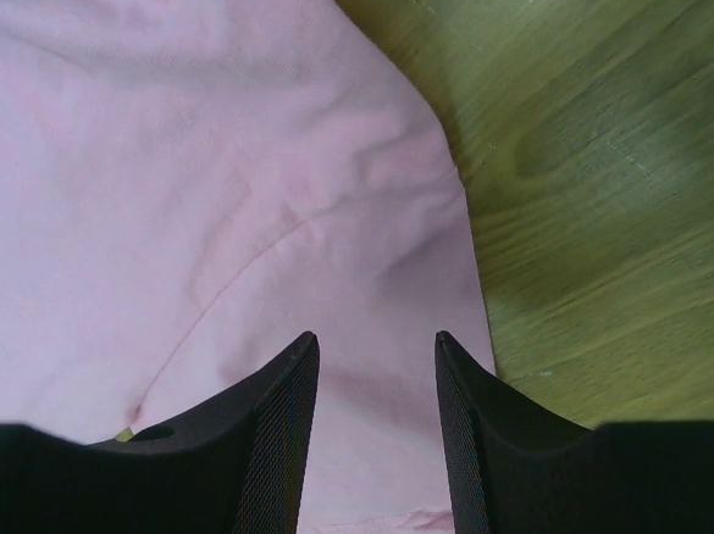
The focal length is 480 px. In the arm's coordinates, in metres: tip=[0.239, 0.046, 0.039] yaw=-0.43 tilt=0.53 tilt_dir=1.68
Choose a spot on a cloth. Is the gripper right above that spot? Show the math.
Cloth: pixel (228, 181)
Spot straight below the gripper: (398, 305)
Offset right in the picture ≈ -0.061 m
Offset up in the picture ≈ 0.042 m
Picture right, in the arm's axes = (cos(yaw), sin(yaw)) = (cos(-0.43), sin(-0.43)) = (0.909, -0.417)
Picture up, in the arm's axes = (-sin(yaw), cos(yaw)) = (0.417, 0.909)
Move = offset right * picture right + offset up * picture up = -0.061 * (0.909, -0.417) + 0.042 * (0.417, 0.909) = (-0.038, 0.064) m
Target = tip + move = (0.239, 0.046) + (-0.038, 0.064) = (0.201, 0.110) m
Length of the move = sqrt((-0.038)^2 + 0.064^2) = 0.074 m
Lined up (within 0.02 m)? 0.074 >= 0.02, so no
